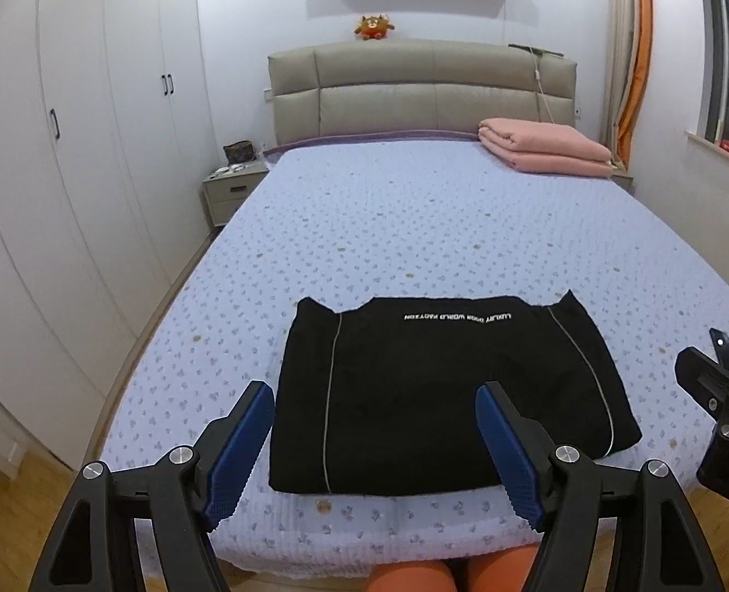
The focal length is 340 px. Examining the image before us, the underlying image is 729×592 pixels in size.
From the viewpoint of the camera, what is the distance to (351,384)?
1.561 ft

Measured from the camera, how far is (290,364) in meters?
0.490

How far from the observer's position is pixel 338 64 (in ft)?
5.096

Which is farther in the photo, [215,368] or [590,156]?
[590,156]

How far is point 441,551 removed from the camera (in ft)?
1.041

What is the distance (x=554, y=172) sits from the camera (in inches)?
51.91

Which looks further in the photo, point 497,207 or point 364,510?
point 497,207

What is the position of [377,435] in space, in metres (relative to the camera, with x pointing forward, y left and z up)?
(0.415, -0.015, -0.183)

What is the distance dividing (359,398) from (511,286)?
0.451 meters

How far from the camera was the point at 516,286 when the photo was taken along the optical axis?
0.708 meters

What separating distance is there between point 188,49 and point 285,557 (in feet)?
7.795

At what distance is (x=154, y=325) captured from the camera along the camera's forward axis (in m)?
1.480

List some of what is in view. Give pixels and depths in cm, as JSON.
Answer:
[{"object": "nightstand", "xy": [232, 191], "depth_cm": 194.6}, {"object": "bed", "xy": [440, 219], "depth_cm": 98.5}, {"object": "black garment", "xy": [440, 393], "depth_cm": 45.3}]

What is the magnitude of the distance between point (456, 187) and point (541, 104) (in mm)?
1153

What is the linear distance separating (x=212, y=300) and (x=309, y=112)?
4.689 feet

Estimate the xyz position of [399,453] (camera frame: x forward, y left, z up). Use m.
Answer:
(0.394, -0.042, -0.200)

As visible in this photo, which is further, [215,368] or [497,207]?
[497,207]

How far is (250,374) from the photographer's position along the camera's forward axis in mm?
545
